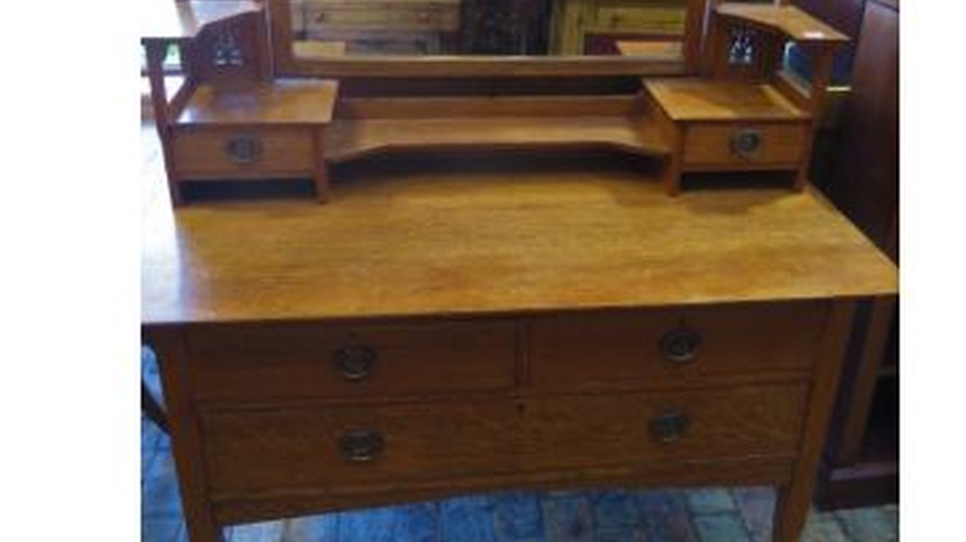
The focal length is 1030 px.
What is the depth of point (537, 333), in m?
1.572
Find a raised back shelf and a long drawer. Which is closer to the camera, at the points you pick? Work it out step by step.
Raised back shelf: pixel (492, 126), depth ~ 187.9 cm
Long drawer: pixel (494, 439), depth ~ 166.0 cm
Compare the depths: 166.0 < 187.9
Closer to the camera: long drawer
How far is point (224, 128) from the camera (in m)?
1.657
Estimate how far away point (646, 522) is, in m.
2.211
